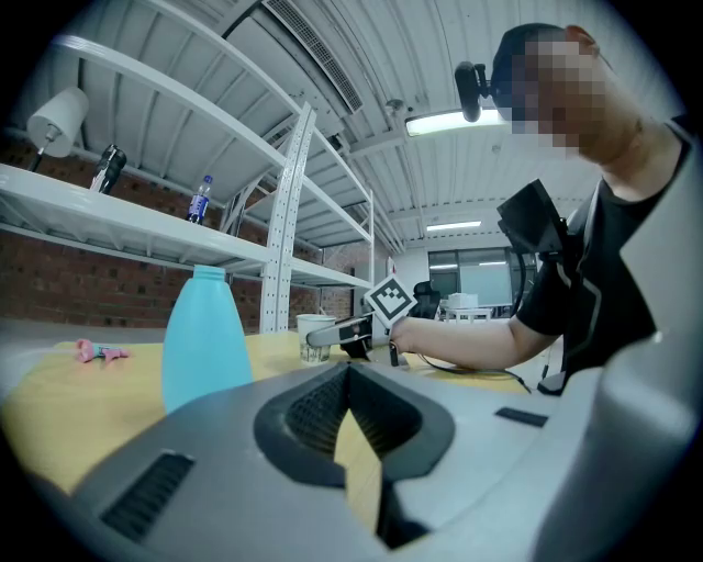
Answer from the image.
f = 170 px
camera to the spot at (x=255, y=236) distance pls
about 1.14 metres

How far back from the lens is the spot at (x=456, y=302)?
about 2.50 metres

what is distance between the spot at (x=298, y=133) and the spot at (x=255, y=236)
about 0.79 metres

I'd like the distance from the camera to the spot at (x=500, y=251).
about 3.95 metres

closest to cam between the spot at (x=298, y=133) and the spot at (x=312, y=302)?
the spot at (x=298, y=133)

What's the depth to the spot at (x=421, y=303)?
about 1.91 metres

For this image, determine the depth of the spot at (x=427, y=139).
about 1.62 metres

